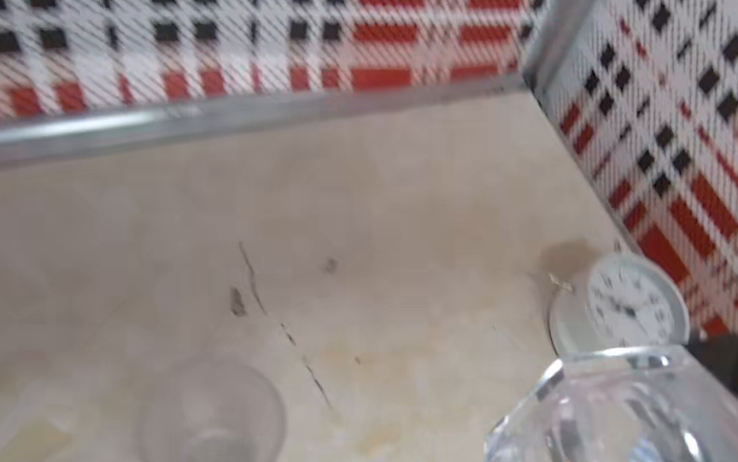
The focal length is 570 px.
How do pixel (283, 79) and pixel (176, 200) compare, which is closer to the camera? pixel (176, 200)
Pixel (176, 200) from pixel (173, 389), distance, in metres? 0.145m
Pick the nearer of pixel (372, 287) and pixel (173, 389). pixel (173, 389)
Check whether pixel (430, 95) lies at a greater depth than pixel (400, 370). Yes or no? yes
